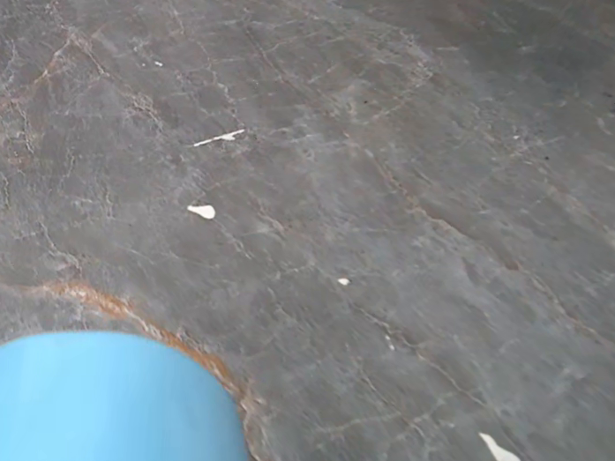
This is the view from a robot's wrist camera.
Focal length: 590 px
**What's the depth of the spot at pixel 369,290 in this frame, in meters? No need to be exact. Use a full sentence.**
The distance between the lens and the spot at pixel 369,290 is 0.23 meters.

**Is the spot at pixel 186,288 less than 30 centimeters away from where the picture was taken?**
yes

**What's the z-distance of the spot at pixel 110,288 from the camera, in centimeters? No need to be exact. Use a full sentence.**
The range from the camera to the spot at pixel 110,288 is 20 centimeters.

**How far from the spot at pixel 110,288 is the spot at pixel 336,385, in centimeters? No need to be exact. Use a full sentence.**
The real-world distance between the spot at pixel 336,385 and the spot at pixel 110,288 is approximately 8 centimeters.

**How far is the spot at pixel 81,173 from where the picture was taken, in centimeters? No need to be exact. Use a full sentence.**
Looking through the camera, the spot at pixel 81,173 is about 23 centimeters away.

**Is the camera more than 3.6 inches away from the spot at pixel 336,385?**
yes

